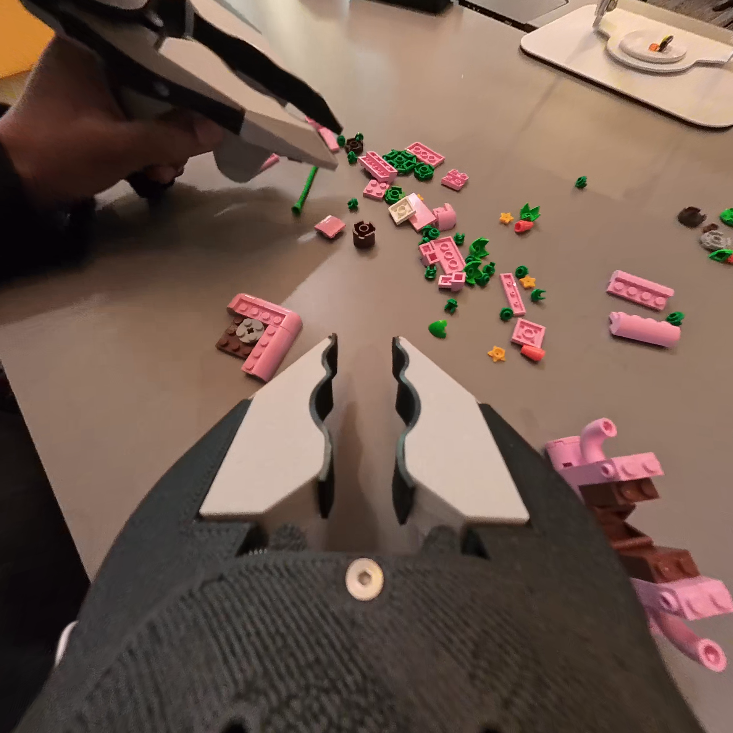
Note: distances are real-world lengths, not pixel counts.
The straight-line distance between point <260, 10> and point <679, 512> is 63 centimeters.
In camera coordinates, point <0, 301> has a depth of 20 centimeters.
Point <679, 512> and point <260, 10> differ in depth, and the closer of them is point <679, 512>.
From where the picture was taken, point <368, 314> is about 20 centimeters away.
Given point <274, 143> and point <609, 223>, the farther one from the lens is point <609, 223>.
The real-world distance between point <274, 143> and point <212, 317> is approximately 11 centimeters.
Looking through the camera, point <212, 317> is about 19 centimeters away.
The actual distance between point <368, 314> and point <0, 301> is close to 24 centimeters.
